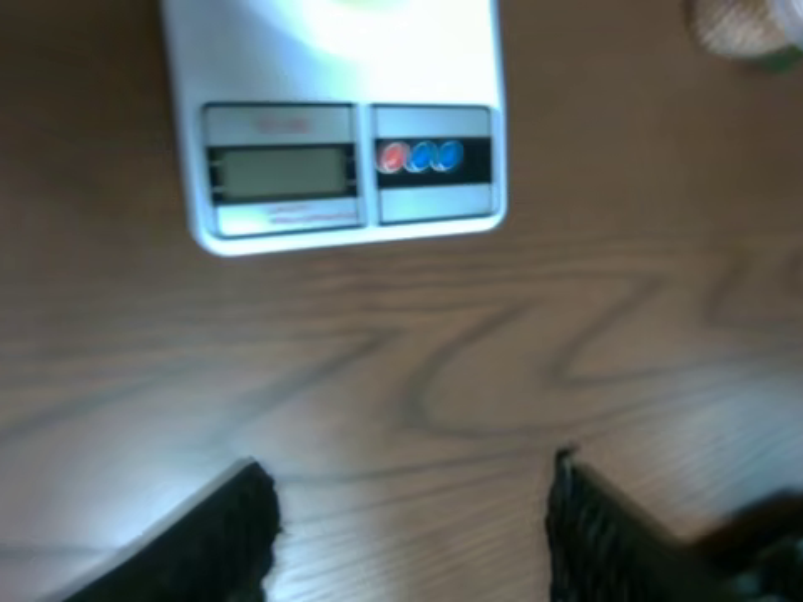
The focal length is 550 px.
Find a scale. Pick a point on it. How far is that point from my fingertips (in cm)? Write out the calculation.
Where the fingertips would meet: at (409, 494), depth ≈ 9.5 cm
Scale: at (340, 122), depth ≈ 24.0 cm
Forward = object depth - fingertip depth = 24.0 - 9.5 = 14.5 cm
Right of the fingertips ≈ -3.2 cm
Down from the fingertips ≈ -11.3 cm
Distance = sqrt(forward^2 + right^2 + down^2) = sqrt(14.5^2 + (-3.2)^2 + (-11.3)^2) = 18.7 cm
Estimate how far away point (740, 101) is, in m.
0.38
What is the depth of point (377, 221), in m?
0.26
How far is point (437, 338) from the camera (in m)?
0.29
